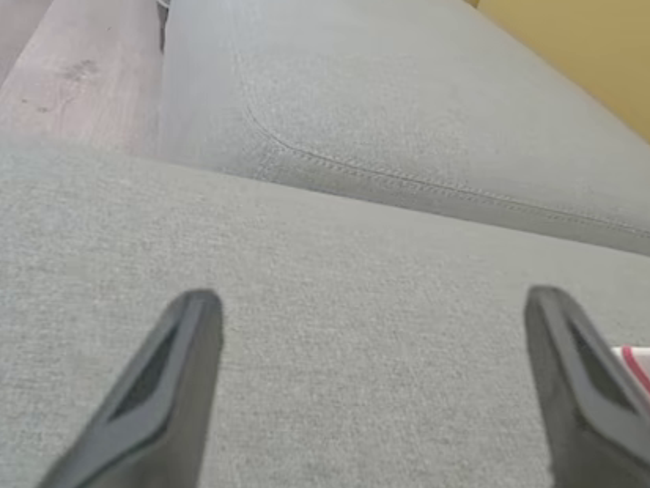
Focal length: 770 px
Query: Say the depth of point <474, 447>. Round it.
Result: Approx. 10 inches
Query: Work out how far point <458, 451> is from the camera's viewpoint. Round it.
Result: Approx. 10 inches
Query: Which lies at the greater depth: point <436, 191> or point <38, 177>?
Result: Point <436, 191>
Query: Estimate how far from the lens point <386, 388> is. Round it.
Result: Approx. 11 inches
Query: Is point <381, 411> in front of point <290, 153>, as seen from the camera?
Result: Yes
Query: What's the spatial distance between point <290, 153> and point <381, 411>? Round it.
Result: Approx. 15 inches
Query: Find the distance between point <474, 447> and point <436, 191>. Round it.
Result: Approx. 15 inches
